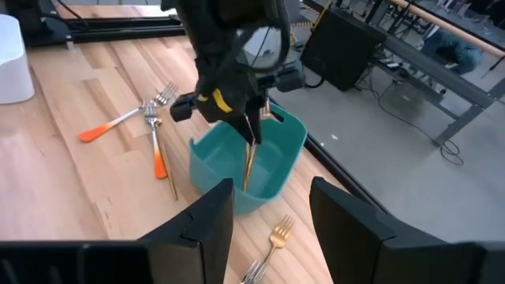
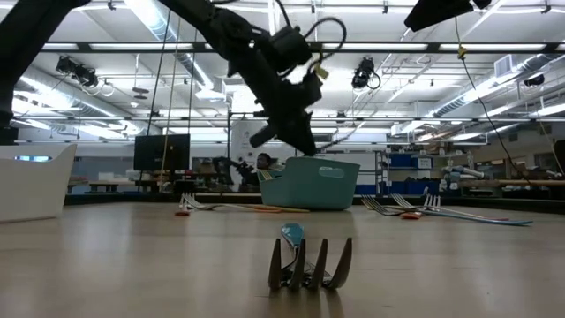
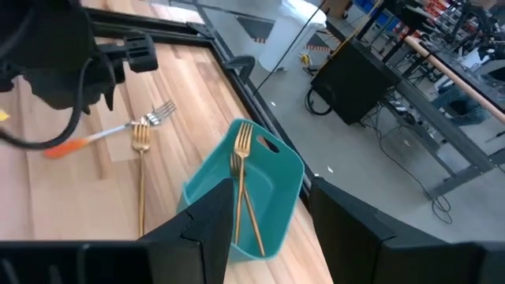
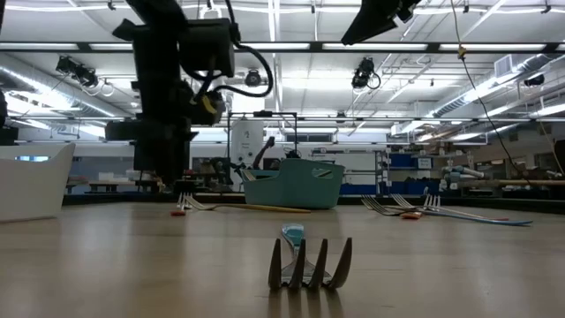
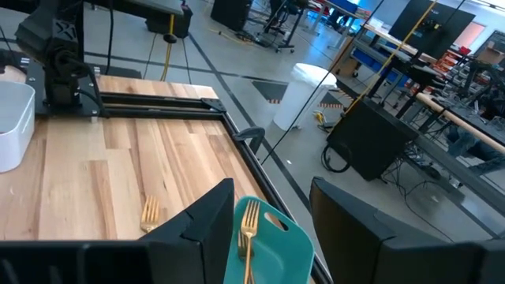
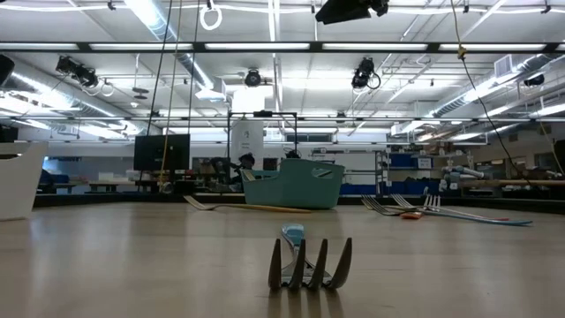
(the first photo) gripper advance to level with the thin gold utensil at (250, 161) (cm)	29.3
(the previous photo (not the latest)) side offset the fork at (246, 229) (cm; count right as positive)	-1.8
